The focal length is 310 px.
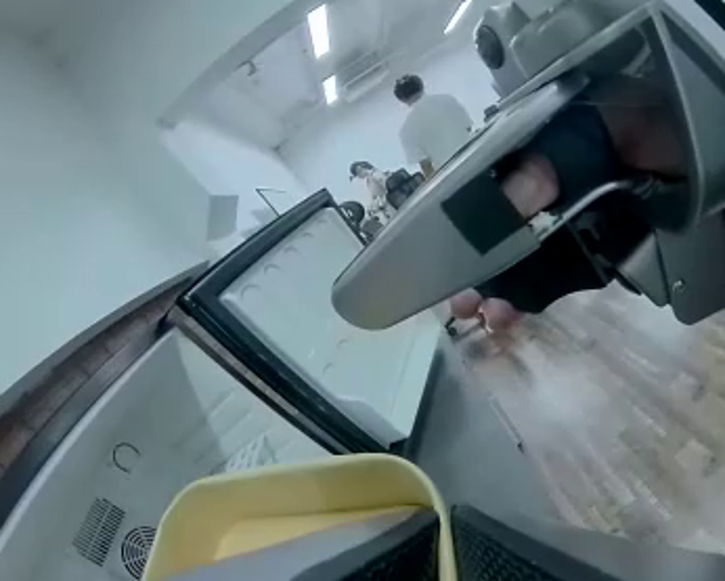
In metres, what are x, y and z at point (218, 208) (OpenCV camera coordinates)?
(-0.710, -0.413, 1.584)

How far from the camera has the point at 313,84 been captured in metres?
4.678

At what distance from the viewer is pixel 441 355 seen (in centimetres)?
77.8

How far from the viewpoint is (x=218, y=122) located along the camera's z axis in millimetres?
3639

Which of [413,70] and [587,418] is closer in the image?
[587,418]

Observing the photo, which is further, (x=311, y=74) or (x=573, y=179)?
(x=311, y=74)

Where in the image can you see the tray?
(288, 508)

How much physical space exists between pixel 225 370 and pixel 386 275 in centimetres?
41.0

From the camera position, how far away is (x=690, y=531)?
1.368 feet

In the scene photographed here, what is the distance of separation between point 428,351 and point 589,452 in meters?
0.851

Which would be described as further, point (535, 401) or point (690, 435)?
point (535, 401)

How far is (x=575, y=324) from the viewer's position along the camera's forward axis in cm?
147.2

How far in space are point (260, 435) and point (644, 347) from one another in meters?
1.510

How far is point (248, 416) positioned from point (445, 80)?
5.544 m

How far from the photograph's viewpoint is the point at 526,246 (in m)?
0.083

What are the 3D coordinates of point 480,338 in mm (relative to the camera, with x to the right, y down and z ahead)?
(779, 306, 1974)

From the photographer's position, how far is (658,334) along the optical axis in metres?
1.021

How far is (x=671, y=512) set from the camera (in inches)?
19.70
